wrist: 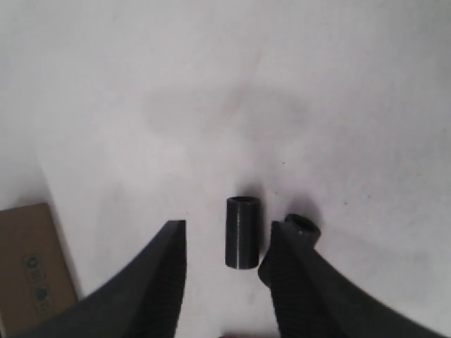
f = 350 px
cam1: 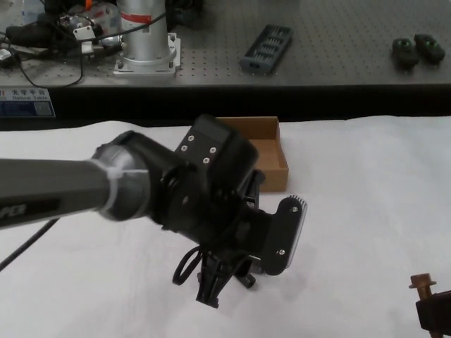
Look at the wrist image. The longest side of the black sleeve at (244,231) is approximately 3.5 centimetres.
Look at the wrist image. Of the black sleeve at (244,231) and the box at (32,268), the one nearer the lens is the black sleeve.
